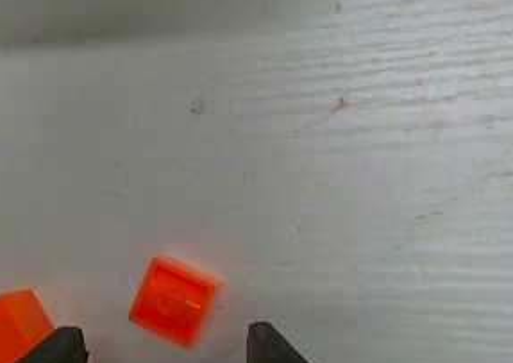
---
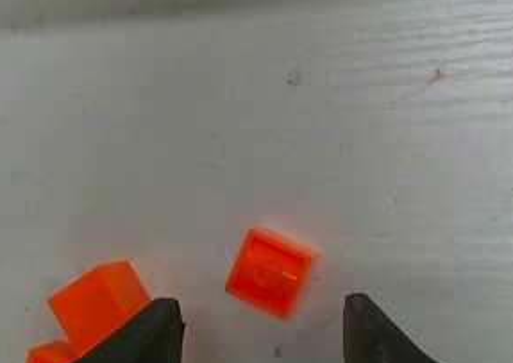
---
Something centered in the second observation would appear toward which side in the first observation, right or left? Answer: left
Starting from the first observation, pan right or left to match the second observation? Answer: left
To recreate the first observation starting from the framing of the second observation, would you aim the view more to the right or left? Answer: right
